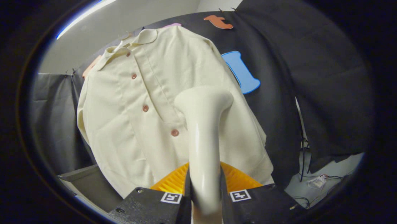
Which one is farther, camera-wise: pixel (155, 37) or pixel (153, 167)?
Pixel (155, 37)
Which is at less depth: the hanging cream buttoned shirt at (132, 123) or pixel (262, 112)?
The hanging cream buttoned shirt at (132, 123)
What's the 3D distance pixel (239, 134) to pixel (118, 154)? Use centimeters.
25.5 centimetres
How far back from the lens is pixel (118, 154)? Use centimeters.
19.5 centimetres
Depth to pixel (239, 134), please. Use centimeters.
19.2 centimetres
Quick check: how far is the hanging cream buttoned shirt at (132, 123) from pixel (153, 167)? Use centimeters.
10.9 centimetres
From this vantage point, how far off is pixel (226, 124)? Use centimeters.
20.1 centimetres
How far is pixel (155, 37) to pixel (136, 64)? Use centimeters.
13.0 centimetres
